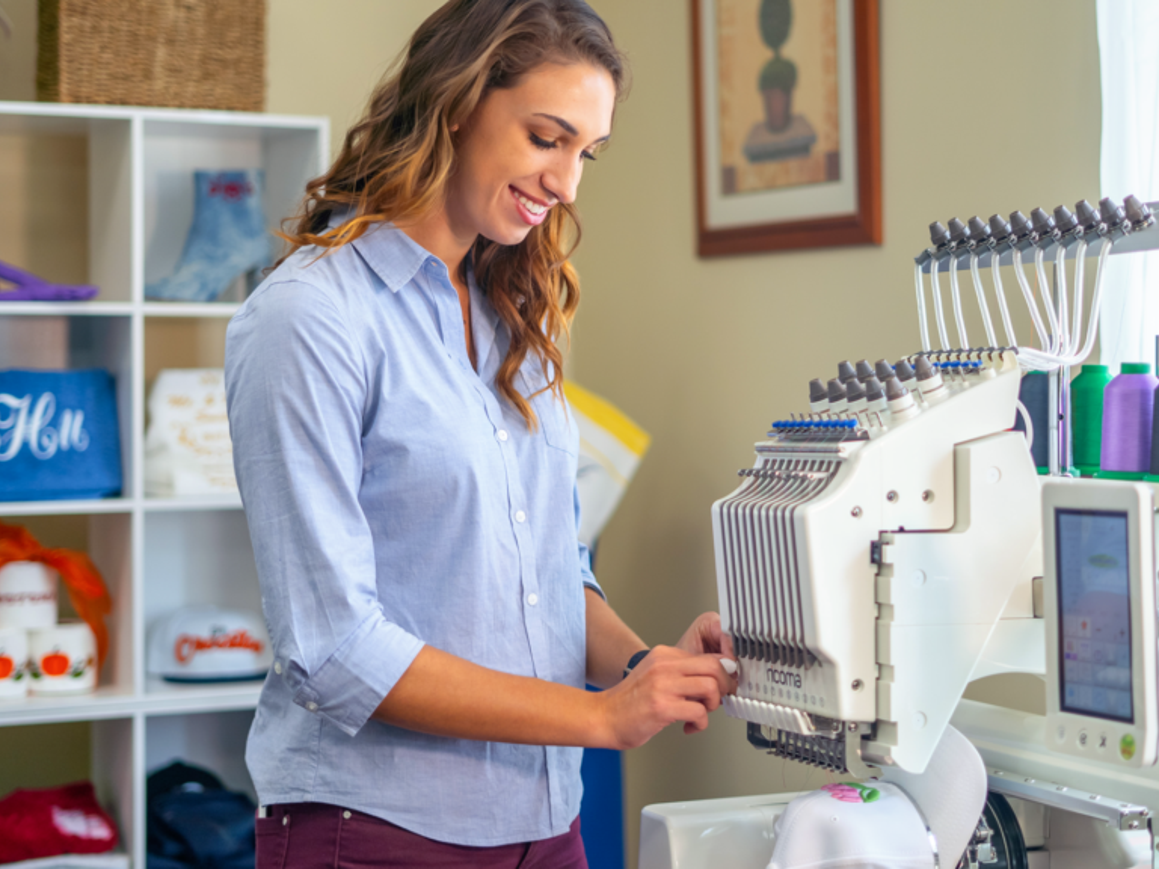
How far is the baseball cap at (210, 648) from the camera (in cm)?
256.1
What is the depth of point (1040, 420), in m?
1.404
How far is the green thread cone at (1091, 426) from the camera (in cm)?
132.7
